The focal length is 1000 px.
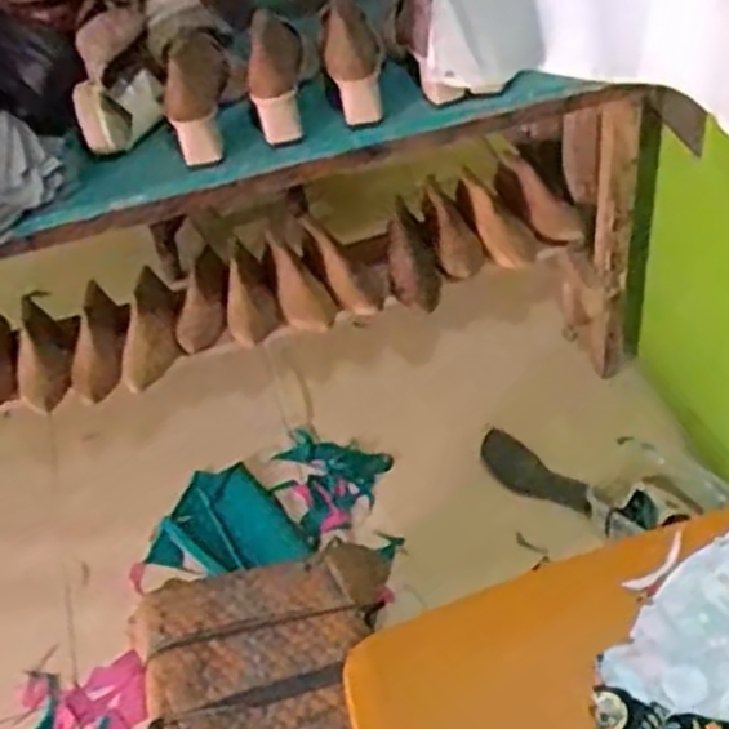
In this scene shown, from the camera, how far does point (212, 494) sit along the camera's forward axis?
1.642 metres

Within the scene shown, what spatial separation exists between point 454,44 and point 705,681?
851 mm

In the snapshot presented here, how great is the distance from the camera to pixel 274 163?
125.3 centimetres

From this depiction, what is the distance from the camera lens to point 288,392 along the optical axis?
173.0 cm

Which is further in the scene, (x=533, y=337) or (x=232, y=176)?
(x=533, y=337)

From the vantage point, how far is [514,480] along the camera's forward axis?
5.094ft

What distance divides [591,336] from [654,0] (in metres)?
0.583

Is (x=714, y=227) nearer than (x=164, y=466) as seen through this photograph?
Yes

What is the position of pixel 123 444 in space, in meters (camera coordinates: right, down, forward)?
(-0.403, 0.137, 1.722)

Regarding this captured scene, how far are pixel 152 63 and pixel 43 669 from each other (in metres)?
0.858

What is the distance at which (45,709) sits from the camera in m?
1.435

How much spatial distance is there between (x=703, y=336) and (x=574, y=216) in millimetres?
291

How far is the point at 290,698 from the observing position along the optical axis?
1.111 metres

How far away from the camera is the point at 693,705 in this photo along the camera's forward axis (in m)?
0.584

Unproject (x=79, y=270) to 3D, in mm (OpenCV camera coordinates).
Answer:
(-516, -168, 1900)

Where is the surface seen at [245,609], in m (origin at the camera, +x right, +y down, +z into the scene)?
(-0.142, 0.294, 1.197)

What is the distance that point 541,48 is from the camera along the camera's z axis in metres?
1.248

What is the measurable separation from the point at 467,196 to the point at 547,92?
413 millimetres

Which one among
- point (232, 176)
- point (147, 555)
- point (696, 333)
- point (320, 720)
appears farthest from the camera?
point (147, 555)

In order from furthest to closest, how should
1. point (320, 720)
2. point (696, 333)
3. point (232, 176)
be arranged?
point (696, 333), point (232, 176), point (320, 720)

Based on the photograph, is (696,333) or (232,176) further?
(696,333)

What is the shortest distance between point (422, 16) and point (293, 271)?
50.5 centimetres

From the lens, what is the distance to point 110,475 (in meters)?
1.696
